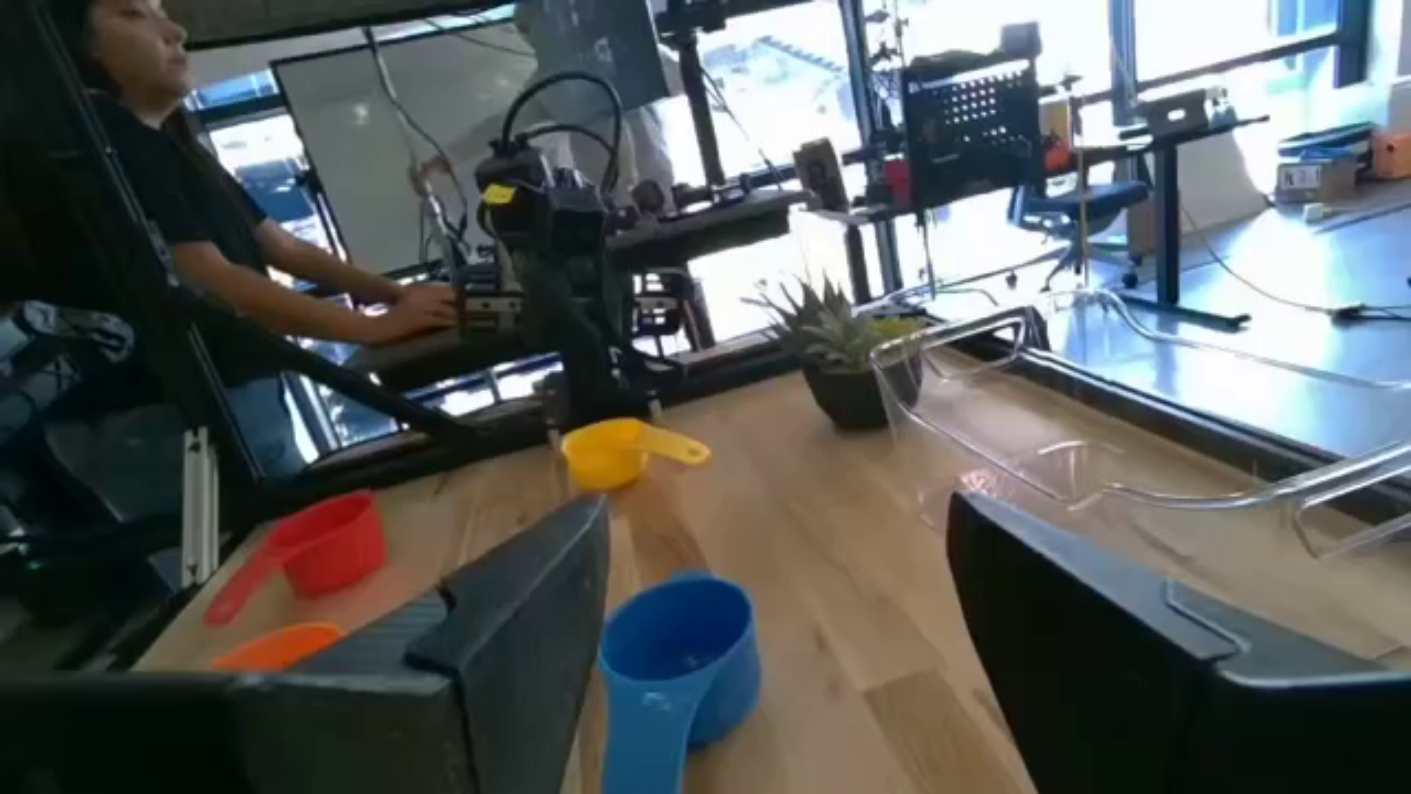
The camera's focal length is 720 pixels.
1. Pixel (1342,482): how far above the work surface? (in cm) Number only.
1.6
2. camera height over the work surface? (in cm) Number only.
25.4
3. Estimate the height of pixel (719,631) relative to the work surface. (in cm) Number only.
2.5
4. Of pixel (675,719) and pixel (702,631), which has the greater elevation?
pixel (675,719)
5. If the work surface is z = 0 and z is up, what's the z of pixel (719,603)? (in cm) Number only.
4.0
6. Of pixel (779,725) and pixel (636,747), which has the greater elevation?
pixel (636,747)
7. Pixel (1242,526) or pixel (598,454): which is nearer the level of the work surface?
pixel (1242,526)
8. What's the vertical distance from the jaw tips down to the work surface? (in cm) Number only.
19.7
